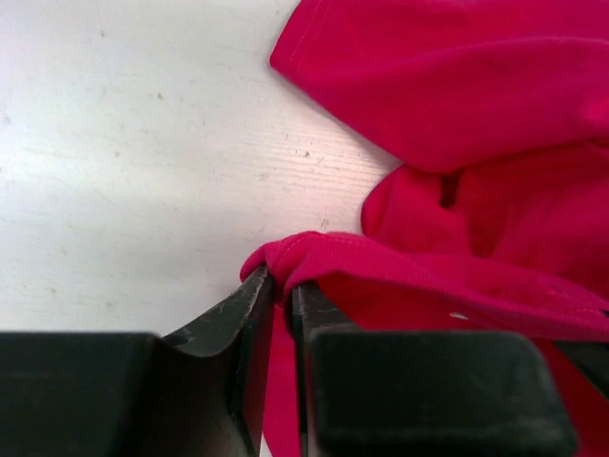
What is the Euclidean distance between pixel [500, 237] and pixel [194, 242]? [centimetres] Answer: 17.3 cm
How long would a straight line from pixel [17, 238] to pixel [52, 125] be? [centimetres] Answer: Just about 7.1 cm.
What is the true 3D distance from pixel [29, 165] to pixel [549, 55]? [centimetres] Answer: My estimate is 27.6 cm.
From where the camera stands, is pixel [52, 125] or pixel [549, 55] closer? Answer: It's pixel [549, 55].
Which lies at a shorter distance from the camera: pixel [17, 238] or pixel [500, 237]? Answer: Pixel [500, 237] sits closer.
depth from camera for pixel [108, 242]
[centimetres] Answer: Its depth is about 22.8 cm.
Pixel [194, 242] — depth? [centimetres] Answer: 23.3 cm from the camera.
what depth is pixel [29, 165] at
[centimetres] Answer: 21.9 cm, roughly.
